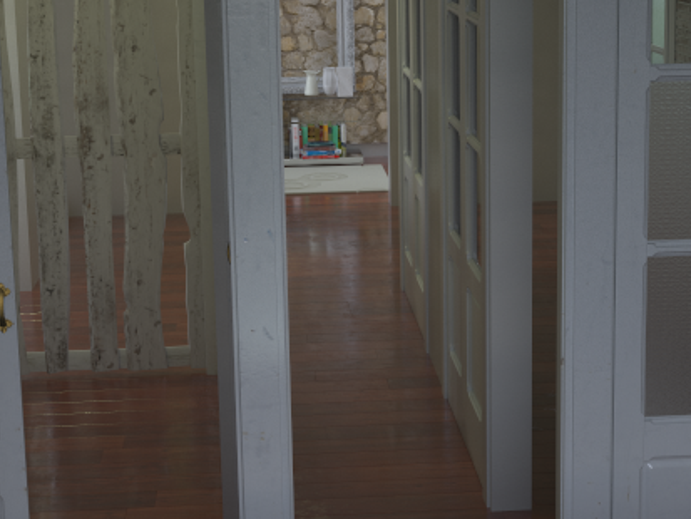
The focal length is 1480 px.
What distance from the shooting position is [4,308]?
11.6 ft

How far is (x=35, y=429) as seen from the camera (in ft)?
19.4

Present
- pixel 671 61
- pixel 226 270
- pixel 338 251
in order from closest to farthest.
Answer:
pixel 671 61 < pixel 226 270 < pixel 338 251

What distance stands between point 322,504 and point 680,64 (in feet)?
7.33

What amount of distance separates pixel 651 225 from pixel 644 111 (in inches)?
11.2

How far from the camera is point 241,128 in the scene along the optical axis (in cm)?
346

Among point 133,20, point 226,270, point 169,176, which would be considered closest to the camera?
point 226,270

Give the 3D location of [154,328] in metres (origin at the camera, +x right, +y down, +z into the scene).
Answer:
(-0.83, 0.30, 6.52)

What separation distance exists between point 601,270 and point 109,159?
322 centimetres

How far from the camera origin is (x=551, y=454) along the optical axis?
5.51m

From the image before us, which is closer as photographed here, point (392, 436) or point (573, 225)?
point (573, 225)

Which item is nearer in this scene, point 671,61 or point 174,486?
point 671,61

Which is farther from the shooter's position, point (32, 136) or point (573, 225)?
point (32, 136)

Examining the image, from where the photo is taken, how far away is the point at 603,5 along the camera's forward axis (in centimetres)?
344

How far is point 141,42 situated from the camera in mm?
6230

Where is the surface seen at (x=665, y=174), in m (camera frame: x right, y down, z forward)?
(0.78, -0.21, 3.57)

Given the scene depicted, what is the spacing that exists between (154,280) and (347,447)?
134 centimetres

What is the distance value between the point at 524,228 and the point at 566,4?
4.67 ft

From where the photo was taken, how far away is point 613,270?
3627 mm

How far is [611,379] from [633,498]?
0.31m

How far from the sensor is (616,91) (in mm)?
3523

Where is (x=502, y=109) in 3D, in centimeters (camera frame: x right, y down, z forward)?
(50, -48, 470)

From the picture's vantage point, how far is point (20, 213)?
7.93 m
